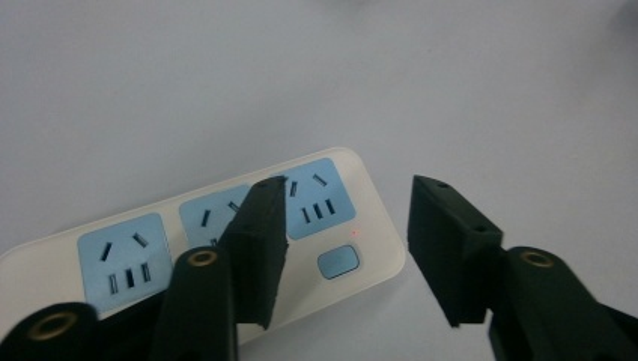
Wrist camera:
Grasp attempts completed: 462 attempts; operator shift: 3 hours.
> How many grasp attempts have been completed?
462 attempts.
> Between point (402, 343) and the strip seen at (324, 202), how far is it, in millimeters? Just the number.
84
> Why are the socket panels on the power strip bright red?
The socket panels are not red; they are light blue.
> Need depth of point (331, 45) from the camera. Give it in millimeters. Just the number.
237
> Is point (577, 179) at a shallower depth than point (402, 343)?
Nope.
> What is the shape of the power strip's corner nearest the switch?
The corner is rounded.
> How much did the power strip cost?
The photo cannot show its price.
> Distance from camera to the strip seen at (324, 202): does it exceed 100mm?
Yep.
